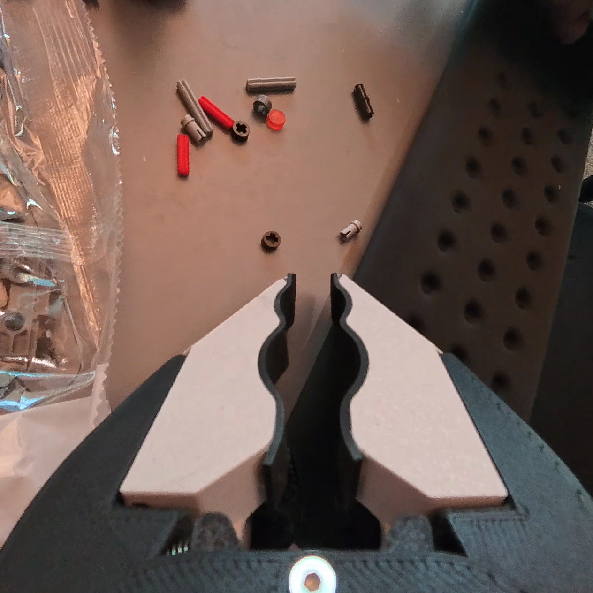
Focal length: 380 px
How much more remote from the camera is the spot at pixel [315, 55] than the spot at pixel [169, 498] (inches)?

About 5.1 in.

camera to the spot at pixel [183, 449] distance pls
Give it in inches.

About 2.8 in.

What's the depth to the spot at pixel [262, 83] (inches)?

About 6.8 in.

Range to the spot at pixel [20, 278] (inches)?

About 4.6 in.

